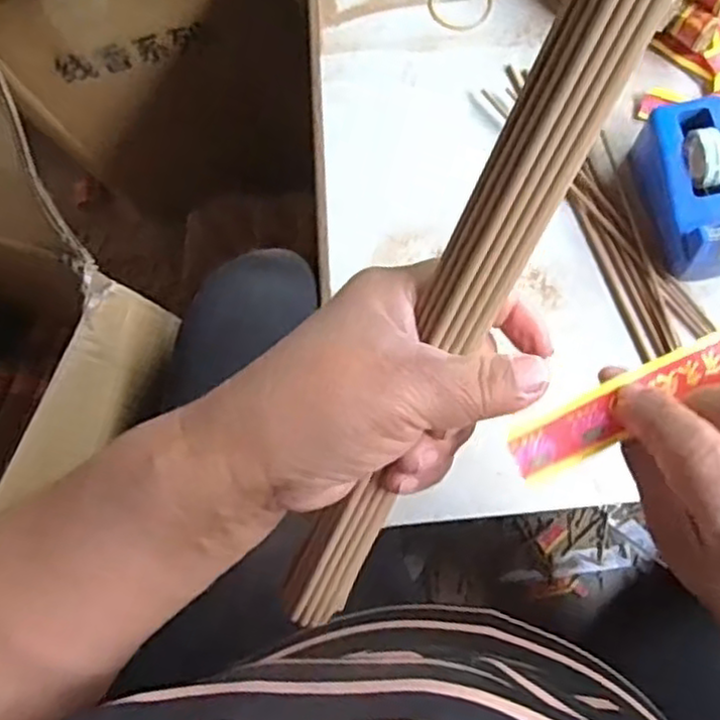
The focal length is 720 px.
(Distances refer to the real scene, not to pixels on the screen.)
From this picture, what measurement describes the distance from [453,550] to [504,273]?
64.7cm

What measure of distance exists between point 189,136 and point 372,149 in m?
0.51

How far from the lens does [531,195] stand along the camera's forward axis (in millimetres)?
209

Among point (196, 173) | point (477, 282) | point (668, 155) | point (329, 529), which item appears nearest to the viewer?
point (477, 282)

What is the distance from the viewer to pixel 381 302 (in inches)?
9.39

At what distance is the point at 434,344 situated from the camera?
234 millimetres

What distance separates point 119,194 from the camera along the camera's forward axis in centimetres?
95.5

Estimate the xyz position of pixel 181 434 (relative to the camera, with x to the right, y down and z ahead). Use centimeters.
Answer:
(-5.3, 2.2, 24.0)

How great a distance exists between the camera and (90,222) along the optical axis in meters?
0.96

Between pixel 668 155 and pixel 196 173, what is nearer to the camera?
pixel 668 155

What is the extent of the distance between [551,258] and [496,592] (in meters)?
0.48

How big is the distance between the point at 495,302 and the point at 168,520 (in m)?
0.13

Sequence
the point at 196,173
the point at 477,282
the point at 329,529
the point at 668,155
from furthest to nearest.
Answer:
the point at 196,173 → the point at 668,155 → the point at 329,529 → the point at 477,282

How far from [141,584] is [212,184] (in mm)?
749

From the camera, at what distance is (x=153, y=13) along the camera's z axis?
647 millimetres

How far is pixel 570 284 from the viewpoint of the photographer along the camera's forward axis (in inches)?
17.21

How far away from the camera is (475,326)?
23.3 cm

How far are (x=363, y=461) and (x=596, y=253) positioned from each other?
0.901 feet

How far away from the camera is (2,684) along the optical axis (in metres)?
0.27

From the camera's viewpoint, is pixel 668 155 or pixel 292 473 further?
pixel 668 155

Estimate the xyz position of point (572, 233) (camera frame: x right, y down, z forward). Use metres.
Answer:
(0.139, -0.082, 0.444)

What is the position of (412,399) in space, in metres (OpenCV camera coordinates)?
(0.018, 0.012, 0.223)

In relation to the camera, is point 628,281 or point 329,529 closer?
point 329,529
